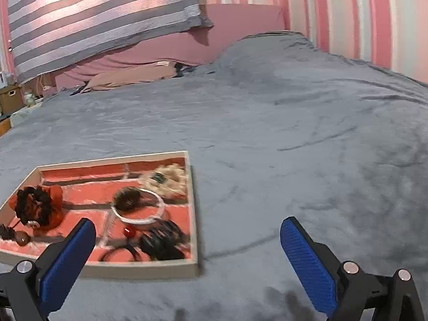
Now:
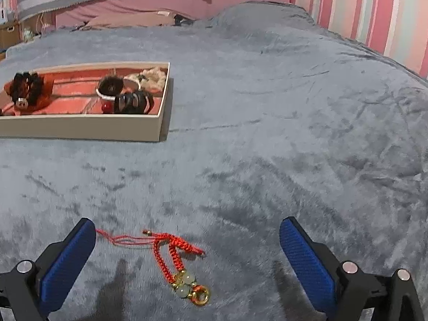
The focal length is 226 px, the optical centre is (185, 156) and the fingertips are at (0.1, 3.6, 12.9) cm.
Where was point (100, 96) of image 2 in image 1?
[119, 217]
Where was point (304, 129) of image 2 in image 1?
[346, 222]
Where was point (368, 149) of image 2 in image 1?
[410, 232]
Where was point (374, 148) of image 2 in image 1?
[415, 228]
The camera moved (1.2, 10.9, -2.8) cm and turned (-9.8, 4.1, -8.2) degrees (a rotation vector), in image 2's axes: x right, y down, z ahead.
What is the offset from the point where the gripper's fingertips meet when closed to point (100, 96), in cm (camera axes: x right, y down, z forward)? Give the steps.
Same point in image 1: (119, 217)
Lens distortion: too large to triangulate
Depth ≈ 31.8 cm
Right of the camera ≈ -12.9 cm
Down from the camera ≈ -9.1 cm
Offset = (right, down, depth) − fingertips = (-12.9, -9.1, 31.8) − (0.1, 3.6, 12.9) = (-13.0, -12.7, 18.9) cm
Would the fingertips close on that exact spot? no
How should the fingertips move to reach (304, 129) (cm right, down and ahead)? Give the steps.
Same point in image 1: (346, 222)
Lens distortion: too large to triangulate
Depth ≈ 28.1 cm
Right of the camera ≈ 16.5 cm
Down from the camera ≈ -3.7 cm
Offset = (right, down, depth) − fingertips = (16.5, -3.7, 28.1) − (0.1, 3.6, 12.9) = (16.4, -7.3, 15.2) cm
Would the fingertips close on that exact spot? no
